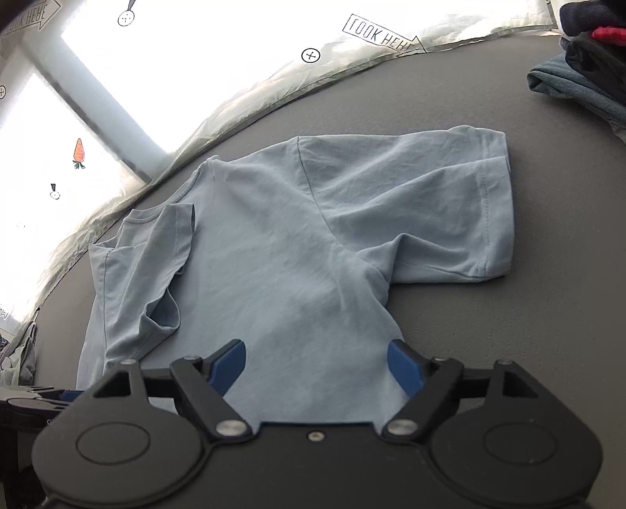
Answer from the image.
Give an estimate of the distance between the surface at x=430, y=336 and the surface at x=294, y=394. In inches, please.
3.6 in

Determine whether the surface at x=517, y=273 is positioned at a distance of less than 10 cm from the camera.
nope

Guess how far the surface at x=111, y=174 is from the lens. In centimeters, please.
43.6 cm

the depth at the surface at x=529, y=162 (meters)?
0.186 m

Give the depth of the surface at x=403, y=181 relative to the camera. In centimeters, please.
22.6 cm

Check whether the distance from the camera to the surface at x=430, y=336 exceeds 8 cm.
yep

